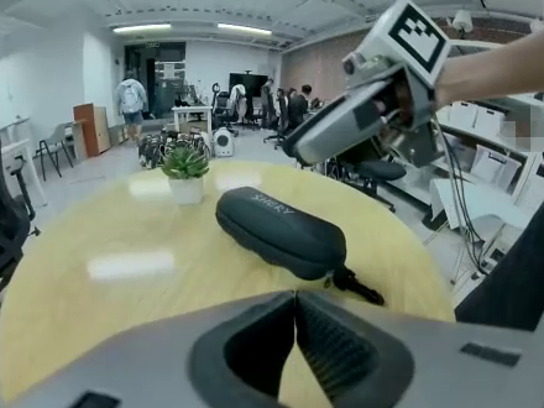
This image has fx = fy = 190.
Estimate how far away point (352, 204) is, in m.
0.340
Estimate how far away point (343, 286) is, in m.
0.173
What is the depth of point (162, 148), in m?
1.785
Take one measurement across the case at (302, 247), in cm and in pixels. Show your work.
Actual span ≈ 5.6 cm
Edge pixels: (291, 272), (316, 217)
Span in pixels = sqrt((316 - 291)^2 + (272 - 217)^2) = 60 px
